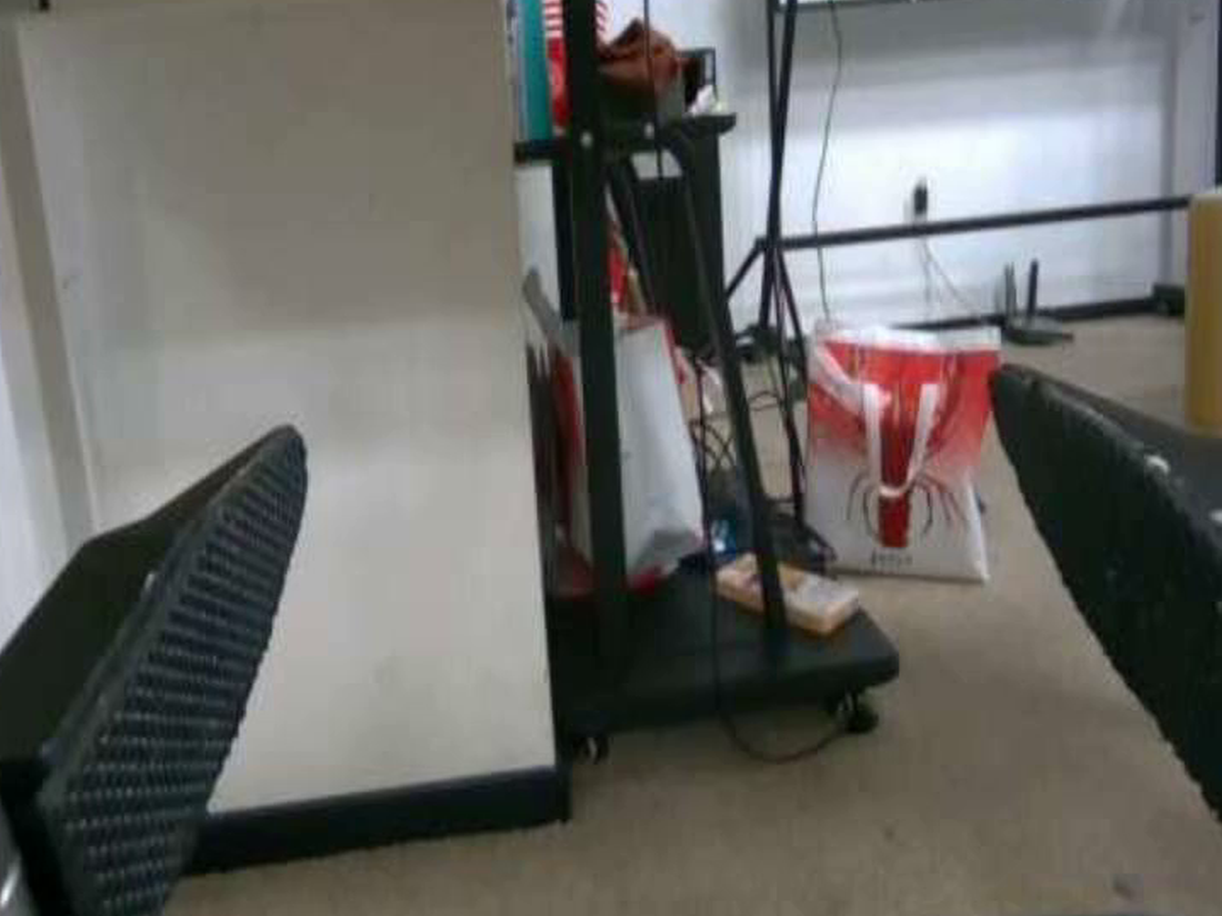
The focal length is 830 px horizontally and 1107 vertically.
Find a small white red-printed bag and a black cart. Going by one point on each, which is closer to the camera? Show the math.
Small white red-printed bag: at (899, 454), depth ≈ 132.0 cm
Black cart: at (707, 633), depth ≈ 108.3 cm
Depths: 108.3 < 132.0
Closer to the camera: black cart
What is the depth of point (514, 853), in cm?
89.5
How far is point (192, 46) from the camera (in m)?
0.80
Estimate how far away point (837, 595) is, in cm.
110.1
